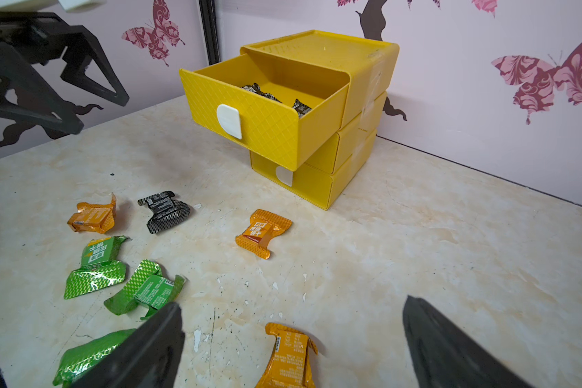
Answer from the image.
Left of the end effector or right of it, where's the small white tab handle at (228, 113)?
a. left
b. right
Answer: a.
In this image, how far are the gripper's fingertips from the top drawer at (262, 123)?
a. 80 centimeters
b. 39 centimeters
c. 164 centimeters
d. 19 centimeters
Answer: d.
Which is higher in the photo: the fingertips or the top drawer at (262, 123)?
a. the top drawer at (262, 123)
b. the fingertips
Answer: a.
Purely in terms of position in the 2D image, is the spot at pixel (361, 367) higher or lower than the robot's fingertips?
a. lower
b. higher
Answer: a.
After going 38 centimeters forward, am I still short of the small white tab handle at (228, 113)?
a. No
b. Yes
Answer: a.
